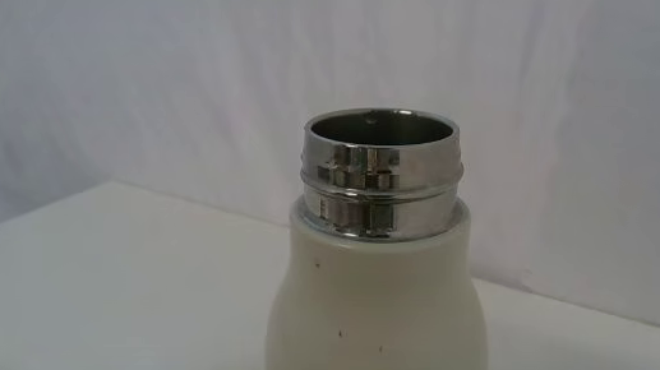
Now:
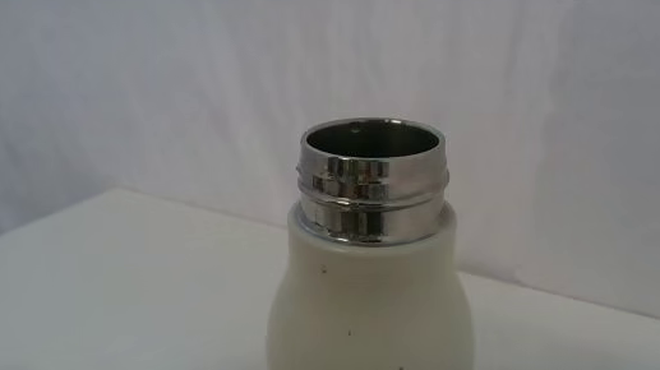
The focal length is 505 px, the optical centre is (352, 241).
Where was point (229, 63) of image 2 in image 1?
[230, 54]
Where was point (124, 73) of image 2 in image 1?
[121, 63]
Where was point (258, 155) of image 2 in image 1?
[258, 150]
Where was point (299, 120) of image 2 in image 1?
[301, 112]
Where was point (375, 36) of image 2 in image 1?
[384, 29]
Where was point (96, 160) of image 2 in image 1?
[90, 152]
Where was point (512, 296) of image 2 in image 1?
[519, 302]
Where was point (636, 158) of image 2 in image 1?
[655, 162]
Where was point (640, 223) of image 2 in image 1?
[656, 230]
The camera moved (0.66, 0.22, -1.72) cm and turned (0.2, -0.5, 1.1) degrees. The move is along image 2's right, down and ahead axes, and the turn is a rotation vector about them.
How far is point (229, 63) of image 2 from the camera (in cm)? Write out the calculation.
Same point in image 1: (230, 54)
Lens distortion: small
Without the rotation = (230, 54) rotated by (-0.2, 0.5, -1.1) degrees = (231, 59)
Parallax in y = 59 - 63 = -4 px, too small to triangulate
Depth by eye ~ 52.6 cm
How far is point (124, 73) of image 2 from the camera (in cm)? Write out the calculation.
Same point in image 1: (121, 63)
Lens distortion: small
Without the rotation = (121, 63) rotated by (-0.2, 0.5, -1.1) degrees = (123, 70)
Parallax in y = 70 - 73 = -3 px, too small to triangulate
Depth by eye ~ 61.4 cm
